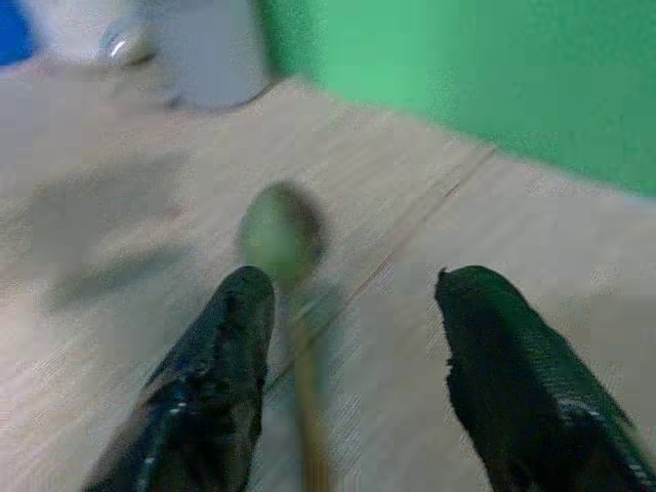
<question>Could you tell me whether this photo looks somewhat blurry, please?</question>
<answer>Yes, it does.</answer>
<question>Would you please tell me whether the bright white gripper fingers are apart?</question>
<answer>The gripper fingers are apart, but they are dark or black rather than bright white.</answer>
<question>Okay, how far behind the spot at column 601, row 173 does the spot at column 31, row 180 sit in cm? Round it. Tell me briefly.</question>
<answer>By about 4 centimeters.</answer>
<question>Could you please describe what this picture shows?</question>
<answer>A spoon lies on a pale, wood-look surface between two dark gripper fingers, with a green area and a grey object behind it.</answer>
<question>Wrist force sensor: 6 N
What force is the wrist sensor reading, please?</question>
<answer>6 N</answer>
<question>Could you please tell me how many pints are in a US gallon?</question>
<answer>There are eight US pints in a US gallon.</answer>
